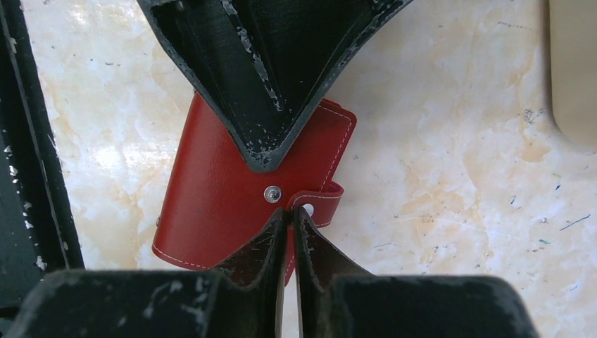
**Question:** Is the gripper pointing at the small metal snap near (272, 193) tightly enough, meaning within 0.024 m? Format: JSON
**Answer:** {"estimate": true}

